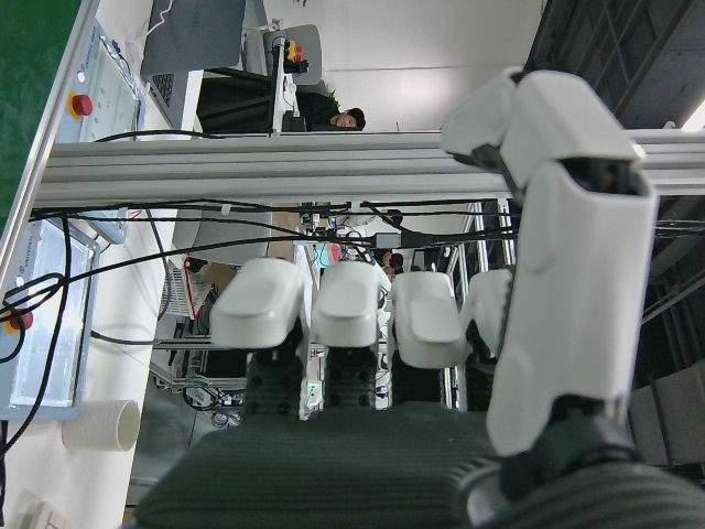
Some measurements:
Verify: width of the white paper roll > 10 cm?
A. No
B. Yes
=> A
